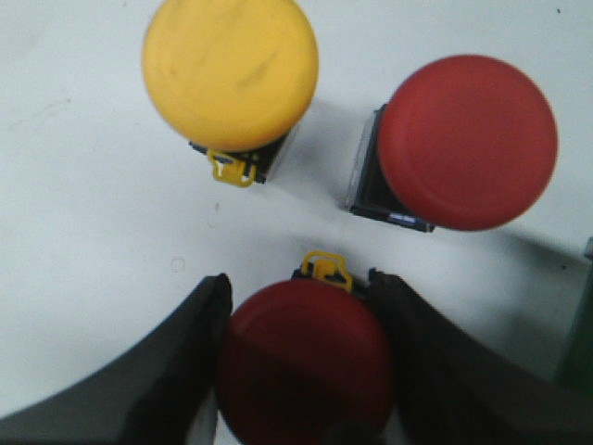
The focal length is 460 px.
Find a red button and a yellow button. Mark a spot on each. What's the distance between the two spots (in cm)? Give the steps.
Red button: at (306, 356), depth ≈ 9.2 cm
Yellow button: at (230, 69), depth ≈ 9.7 cm
Difference across the image ≈ 6.1 cm
Depth difference = 9.7 - 9.2 = 0.5 cm
Straight-line distance = √(difference across the image² + depth difference²) = √(6.1² + 0.5²) = 6.1 cm
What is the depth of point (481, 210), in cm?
9.7
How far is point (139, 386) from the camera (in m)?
0.065
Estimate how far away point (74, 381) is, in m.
0.168
